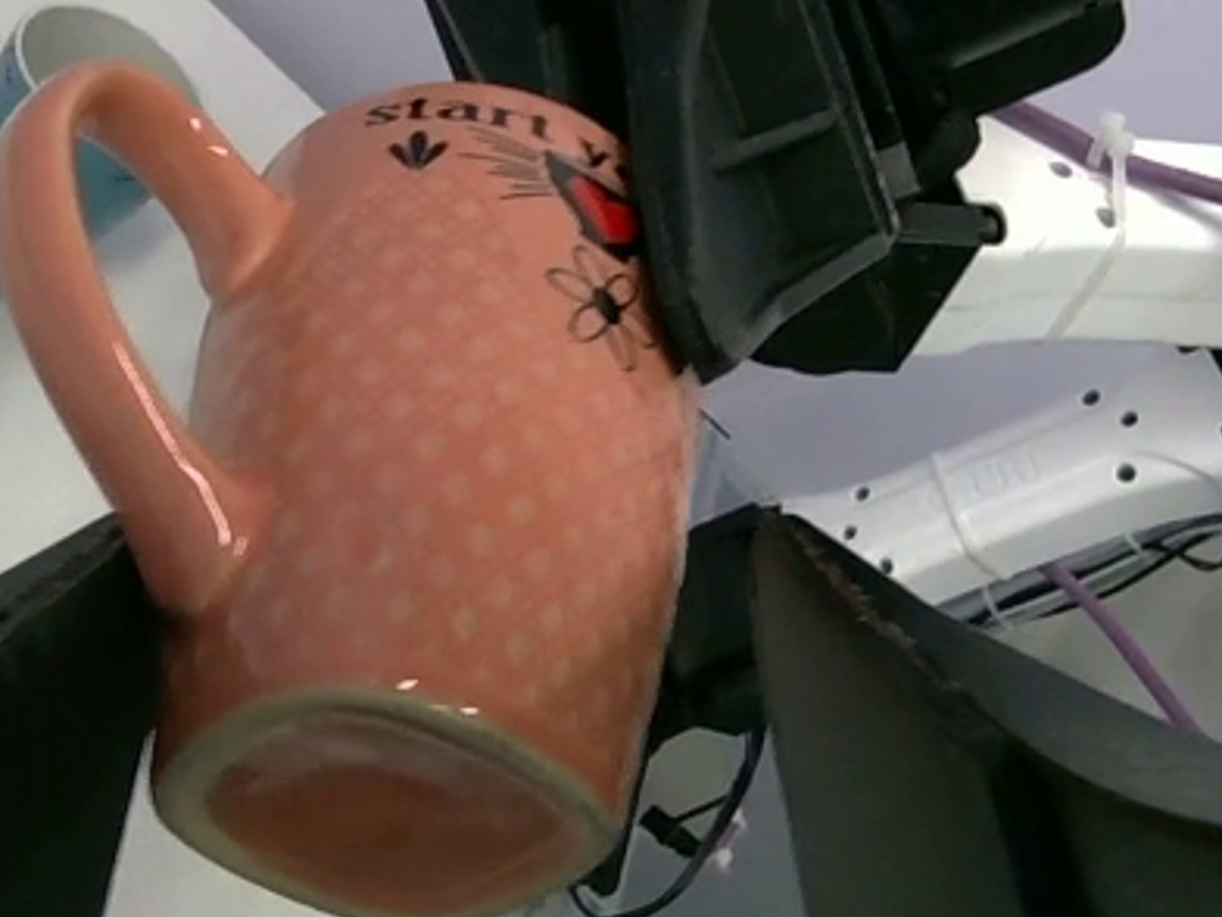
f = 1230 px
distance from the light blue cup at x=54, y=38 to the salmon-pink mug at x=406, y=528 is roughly 44.9 centimetres
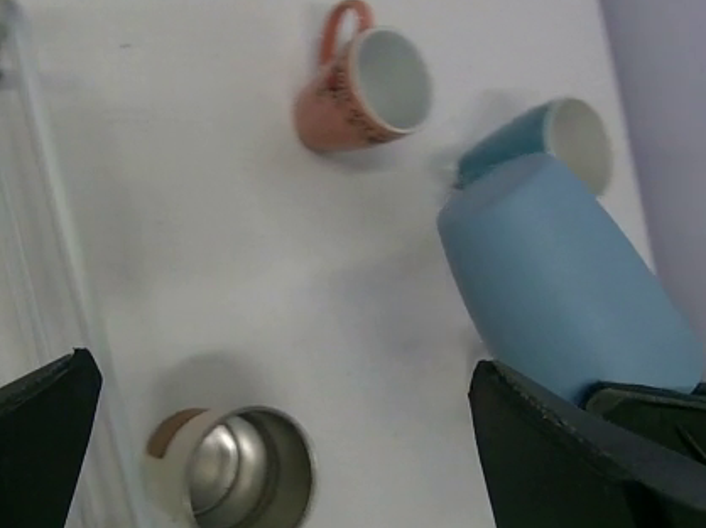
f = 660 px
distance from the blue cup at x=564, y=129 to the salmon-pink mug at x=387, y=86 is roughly 16.1 centimetres
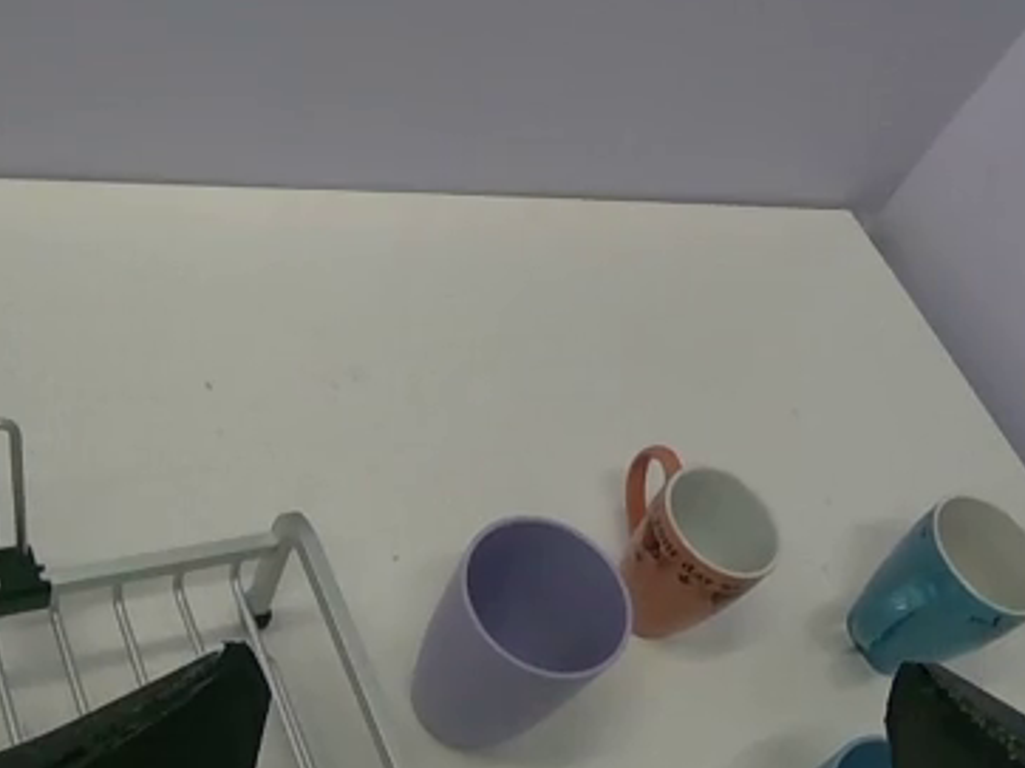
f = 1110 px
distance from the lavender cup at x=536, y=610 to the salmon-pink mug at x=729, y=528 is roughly 13.3 centimetres
